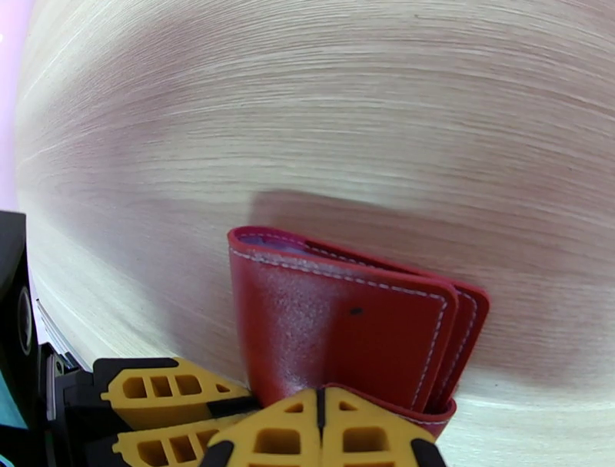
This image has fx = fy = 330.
Distance from camera: which is greater, the spot at (303, 321) or the spot at (314, 425)? the spot at (303, 321)
Out of the spot at (290, 137) and the spot at (161, 163), which is closer in? the spot at (290, 137)
Report the depth value at the spot at (345, 282). Round it. 8 centimeters
What's the distance from my viewpoint to the spot at (496, 361)? Round it. 8 centimeters
